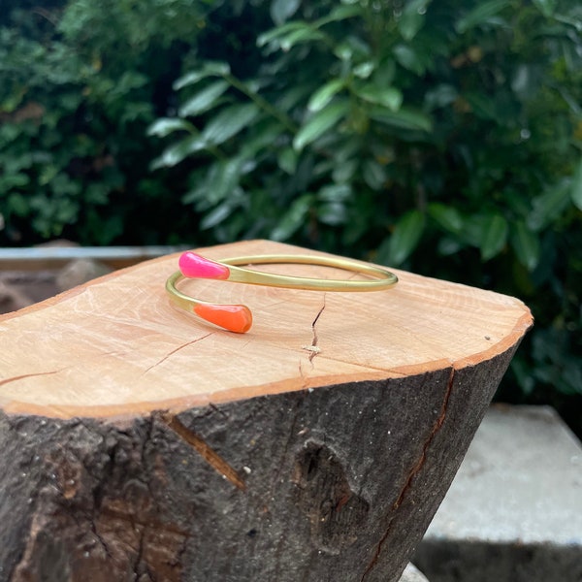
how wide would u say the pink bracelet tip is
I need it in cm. 0.6 cm
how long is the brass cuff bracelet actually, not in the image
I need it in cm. 6.3 cm
